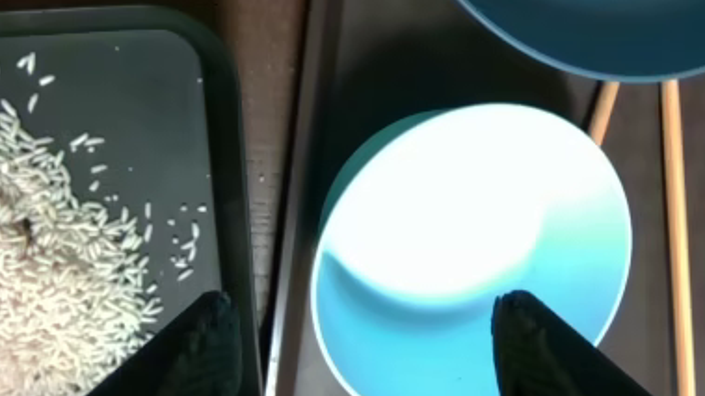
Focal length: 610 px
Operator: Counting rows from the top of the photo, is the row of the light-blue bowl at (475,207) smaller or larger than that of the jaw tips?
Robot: The row number is smaller for the light-blue bowl at (475,207).
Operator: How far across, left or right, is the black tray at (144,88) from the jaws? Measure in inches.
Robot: 3 inches left, approximately.
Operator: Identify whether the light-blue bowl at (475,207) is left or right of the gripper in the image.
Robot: Right.
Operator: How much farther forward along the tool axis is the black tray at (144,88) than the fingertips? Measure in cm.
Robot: About 12 centimetres along the axis.
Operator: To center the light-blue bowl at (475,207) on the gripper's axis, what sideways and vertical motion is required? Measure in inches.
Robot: Move 2 inches right and 3 inches down.
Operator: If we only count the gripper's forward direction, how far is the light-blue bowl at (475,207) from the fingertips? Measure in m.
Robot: Roughly 0.13 metres ahead of the tips.
